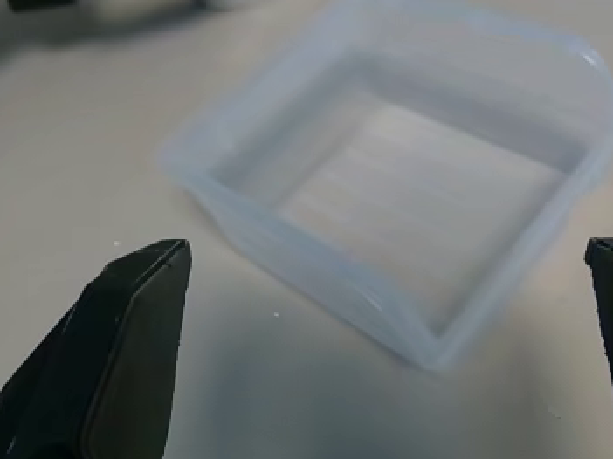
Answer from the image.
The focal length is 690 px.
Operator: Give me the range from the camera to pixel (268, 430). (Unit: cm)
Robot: It's about 20.5 centimetres away.
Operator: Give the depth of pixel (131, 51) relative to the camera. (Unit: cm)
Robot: About 37.3 centimetres from the camera.
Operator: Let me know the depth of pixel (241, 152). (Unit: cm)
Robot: About 28.8 centimetres.
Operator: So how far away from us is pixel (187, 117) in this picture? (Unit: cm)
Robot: Its depth is about 32.0 centimetres.
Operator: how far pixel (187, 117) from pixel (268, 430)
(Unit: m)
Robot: 0.165 metres
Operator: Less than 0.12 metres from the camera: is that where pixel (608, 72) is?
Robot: no
